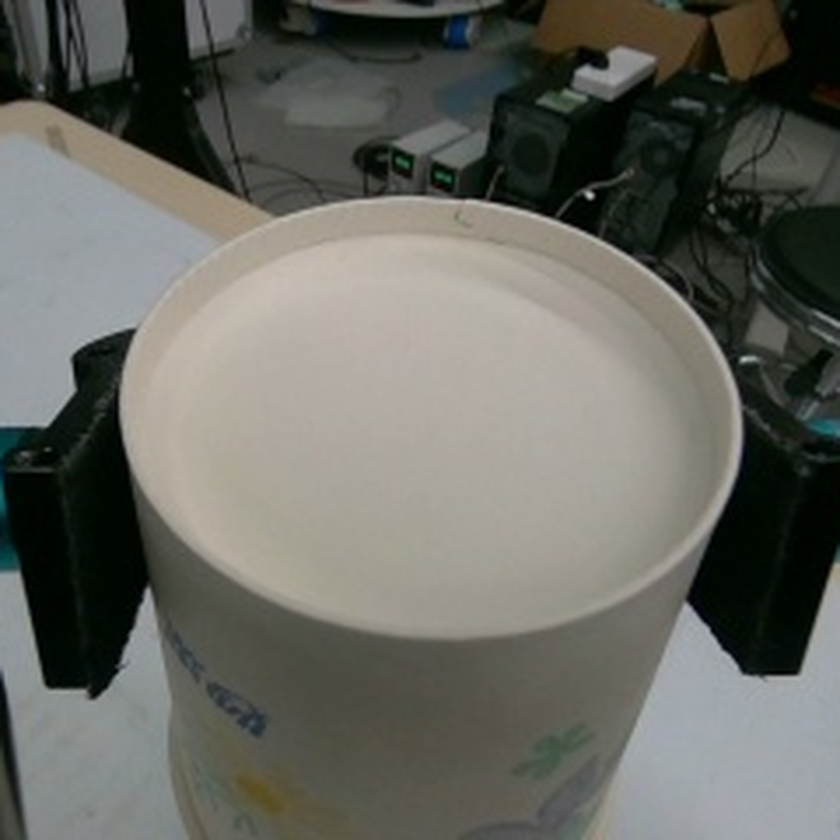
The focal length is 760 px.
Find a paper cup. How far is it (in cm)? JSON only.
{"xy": [432, 397], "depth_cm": 8.6}
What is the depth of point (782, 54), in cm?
227.7
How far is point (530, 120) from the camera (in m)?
1.47
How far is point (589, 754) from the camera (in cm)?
8.2
